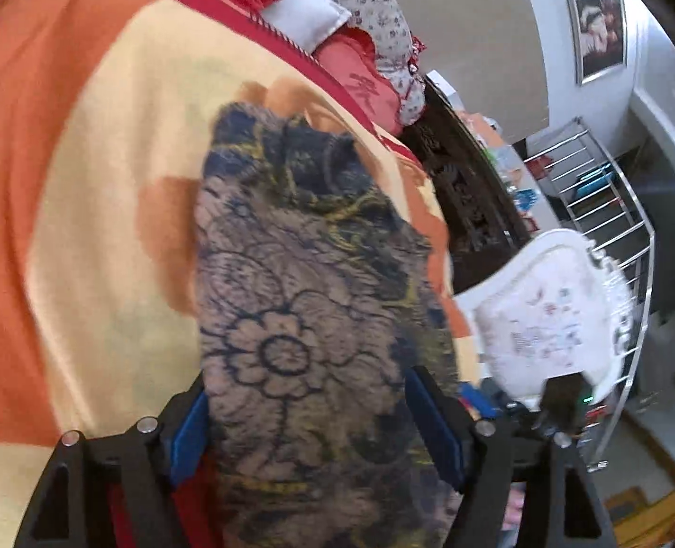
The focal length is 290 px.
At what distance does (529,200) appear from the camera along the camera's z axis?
49.42 inches

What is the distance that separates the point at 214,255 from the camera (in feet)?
0.32

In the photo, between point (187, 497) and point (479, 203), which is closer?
point (187, 497)

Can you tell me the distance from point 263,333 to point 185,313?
0.03m

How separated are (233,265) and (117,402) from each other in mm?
62

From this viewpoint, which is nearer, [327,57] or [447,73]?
[327,57]

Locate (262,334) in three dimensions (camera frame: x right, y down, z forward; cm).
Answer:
(-2.6, 2.1, 9.8)

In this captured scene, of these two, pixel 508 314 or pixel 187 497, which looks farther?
pixel 508 314

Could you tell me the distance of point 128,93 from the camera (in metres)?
0.08

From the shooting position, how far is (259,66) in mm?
141

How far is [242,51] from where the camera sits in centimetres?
13.2

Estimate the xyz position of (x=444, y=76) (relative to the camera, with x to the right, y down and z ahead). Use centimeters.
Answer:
(56.6, -102.3, 116.6)

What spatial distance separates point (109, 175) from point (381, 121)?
81.8 cm

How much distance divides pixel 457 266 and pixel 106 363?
1.12 m

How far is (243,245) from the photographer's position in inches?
4.16

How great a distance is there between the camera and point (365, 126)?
0.29m

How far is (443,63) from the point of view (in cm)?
109.1

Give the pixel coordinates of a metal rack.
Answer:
[614, 214]
